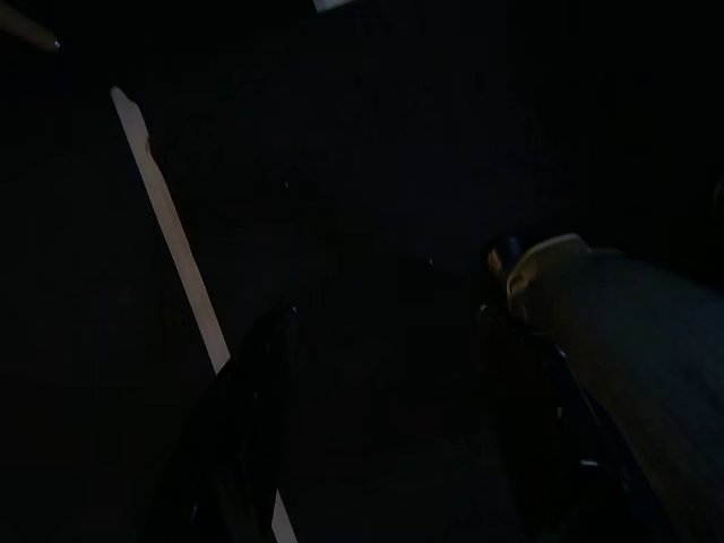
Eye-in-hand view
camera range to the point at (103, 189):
58.4cm.
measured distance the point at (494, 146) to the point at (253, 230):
29.4cm.
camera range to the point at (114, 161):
57.6cm.
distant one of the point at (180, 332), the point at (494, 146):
The point at (180, 332).
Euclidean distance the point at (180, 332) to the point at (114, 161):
23.0cm.
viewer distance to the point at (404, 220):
52.7cm.
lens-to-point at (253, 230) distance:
55.8cm.
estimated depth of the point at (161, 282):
58.6cm.
